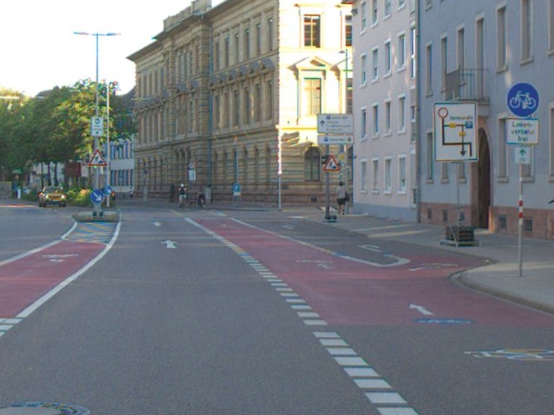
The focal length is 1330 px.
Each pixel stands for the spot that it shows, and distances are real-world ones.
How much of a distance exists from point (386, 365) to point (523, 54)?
30.2 metres

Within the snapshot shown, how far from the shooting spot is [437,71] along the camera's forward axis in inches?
2084

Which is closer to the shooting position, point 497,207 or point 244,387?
point 244,387

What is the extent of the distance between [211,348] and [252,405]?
3360mm

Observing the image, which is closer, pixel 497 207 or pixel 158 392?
pixel 158 392

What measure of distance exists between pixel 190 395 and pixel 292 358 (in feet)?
8.16

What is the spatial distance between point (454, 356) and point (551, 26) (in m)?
26.8

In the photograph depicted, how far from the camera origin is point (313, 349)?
497 inches

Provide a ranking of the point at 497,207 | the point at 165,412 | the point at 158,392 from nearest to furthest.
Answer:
the point at 165,412 < the point at 158,392 < the point at 497,207

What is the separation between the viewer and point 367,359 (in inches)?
467

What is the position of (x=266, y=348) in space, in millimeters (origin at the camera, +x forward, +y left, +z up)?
(12694, 100, -1287)

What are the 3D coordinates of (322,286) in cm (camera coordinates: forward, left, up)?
(2098, -72, -119)

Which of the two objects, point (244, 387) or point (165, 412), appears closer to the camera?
point (165, 412)

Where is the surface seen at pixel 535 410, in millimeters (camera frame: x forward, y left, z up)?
(9242, -1781, -1335)

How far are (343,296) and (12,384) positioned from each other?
30.7 ft

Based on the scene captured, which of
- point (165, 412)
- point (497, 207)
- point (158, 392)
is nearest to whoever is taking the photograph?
point (165, 412)

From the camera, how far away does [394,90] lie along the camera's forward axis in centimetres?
6187

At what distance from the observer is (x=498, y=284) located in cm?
2103

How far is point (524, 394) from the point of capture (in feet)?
32.8

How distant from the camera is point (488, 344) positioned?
13.3m

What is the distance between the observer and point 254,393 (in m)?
10.0

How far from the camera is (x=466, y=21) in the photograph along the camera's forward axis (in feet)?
157

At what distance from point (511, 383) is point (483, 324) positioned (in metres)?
4.65
